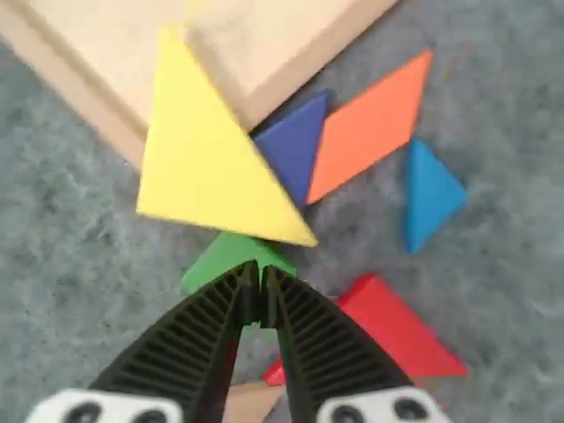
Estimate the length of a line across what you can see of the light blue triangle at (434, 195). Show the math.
Physical size: about 2.5 cm
Endpoints: (407, 194), (466, 198)
Size in pixels = sqrt((466 - 407)^2 + (198 - 194)^2) = 59 px
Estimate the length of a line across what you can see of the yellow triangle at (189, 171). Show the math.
Physical size: about 4.6 cm
Endpoints: (137, 206), (247, 133)
Size in pixels = sqrt((247 - 137)^2 + (206 - 133)^2) = 132 px
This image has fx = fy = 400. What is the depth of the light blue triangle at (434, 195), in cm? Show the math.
Distance from the camera = focal length * physical size / size in pixels = 400 * 2.5 / 59 = 16.9 cm
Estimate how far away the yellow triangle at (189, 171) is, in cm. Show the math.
Distance from the camera = focal length * physical size / size in pixels = 400 * 4.6 / 132 = 13.9 cm
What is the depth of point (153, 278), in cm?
16.9
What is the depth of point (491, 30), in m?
0.160
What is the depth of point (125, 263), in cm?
16.7
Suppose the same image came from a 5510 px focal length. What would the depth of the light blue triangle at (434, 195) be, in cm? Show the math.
Distance from the camera = focal length * physical size / size in pixels = 5510 * 2.5 / 59 = 233.5 cm
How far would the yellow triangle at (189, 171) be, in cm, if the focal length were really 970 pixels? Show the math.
Distance from the camera = focal length * physical size / size in pixels = 970 * 4.6 / 132 = 33.8 cm
